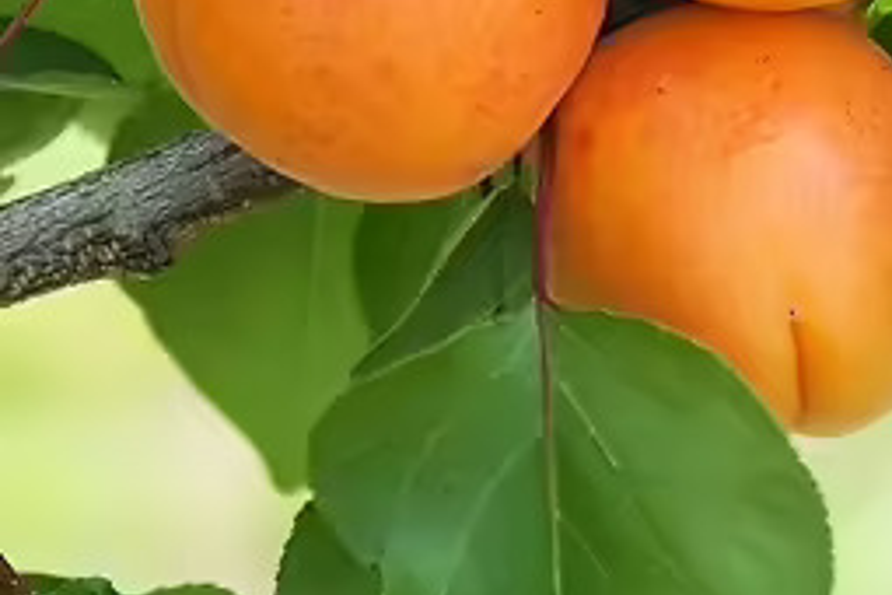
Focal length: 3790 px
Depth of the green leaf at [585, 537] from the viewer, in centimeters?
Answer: About 37.7 cm.
